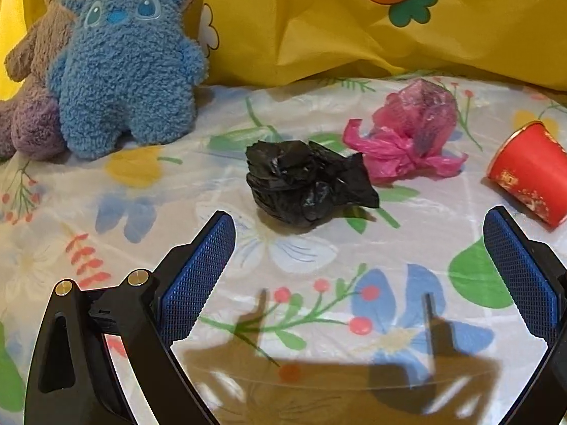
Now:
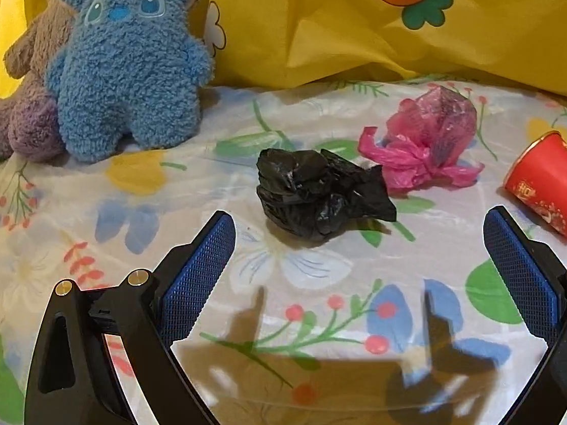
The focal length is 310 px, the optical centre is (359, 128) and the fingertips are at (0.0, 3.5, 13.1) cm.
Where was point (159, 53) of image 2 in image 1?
[155, 53]
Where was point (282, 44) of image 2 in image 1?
[273, 44]
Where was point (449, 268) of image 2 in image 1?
[433, 253]
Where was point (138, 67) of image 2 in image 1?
[136, 67]
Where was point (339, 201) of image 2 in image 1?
[324, 189]
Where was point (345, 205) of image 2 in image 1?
[330, 193]
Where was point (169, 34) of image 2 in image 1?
[165, 35]
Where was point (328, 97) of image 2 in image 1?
[317, 94]
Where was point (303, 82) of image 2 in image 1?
[293, 79]
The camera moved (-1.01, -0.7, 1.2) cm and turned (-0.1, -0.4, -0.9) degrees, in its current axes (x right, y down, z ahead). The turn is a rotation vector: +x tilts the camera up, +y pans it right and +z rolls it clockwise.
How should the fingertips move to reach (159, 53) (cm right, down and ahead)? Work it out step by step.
In image 1: (155, 53)
Lens distortion: too large to triangulate
Estimated depth: about 24.1 cm
Right of the camera: about -18.8 cm
Down from the camera: about -7.1 cm
Offset = (right, down, depth) - fingertips = (-18.8, -7.1, 24.1) - (0.0, 3.5, 13.1) = (-18.8, -10.6, 11.0) cm
Between the fingers? no
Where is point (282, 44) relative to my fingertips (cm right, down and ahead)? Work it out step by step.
In image 1: (273, 44)
Lens distortion: small
With the camera's turn undone = (273, 44) rotated by (0.1, 0.4, 0.9) degrees = (277, 42)
Shift in x = 277 - 282 = -5 px, too small to triangulate
Estimated depth: about 27.9 cm
Right of the camera: about -7.2 cm
Down from the camera: about -7.9 cm
Offset = (right, down, depth) - fingertips = (-7.2, -7.9, 27.9) - (0.0, 3.5, 13.1) = (-7.2, -11.4, 14.8) cm
Between the fingers? no
